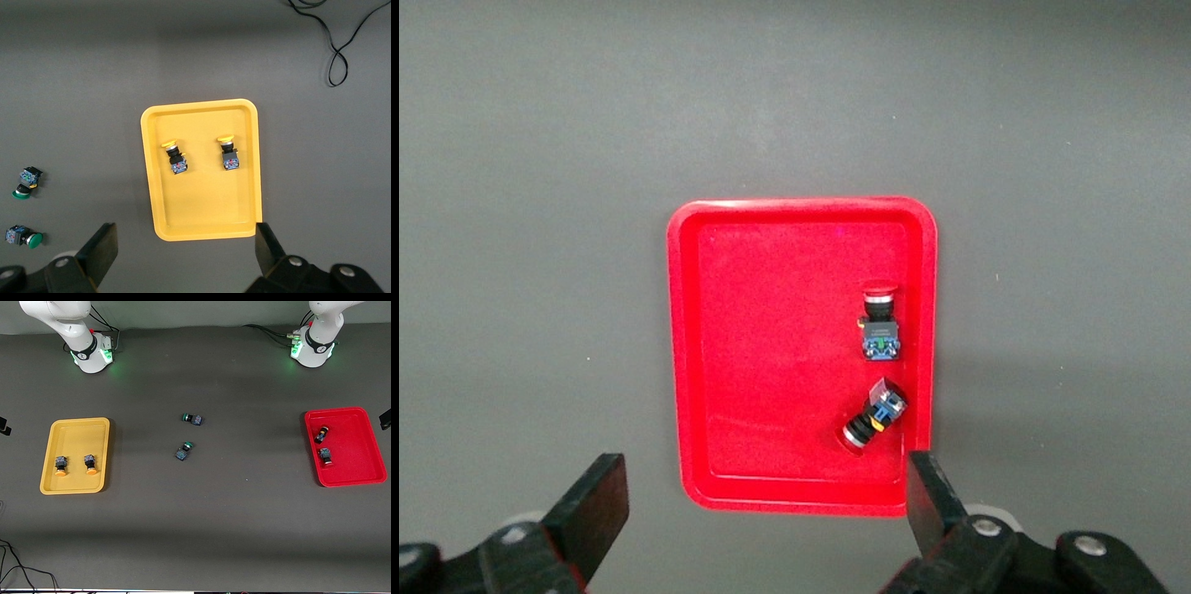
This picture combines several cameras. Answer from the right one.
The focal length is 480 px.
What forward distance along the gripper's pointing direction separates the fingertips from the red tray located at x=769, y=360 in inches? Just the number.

13.9

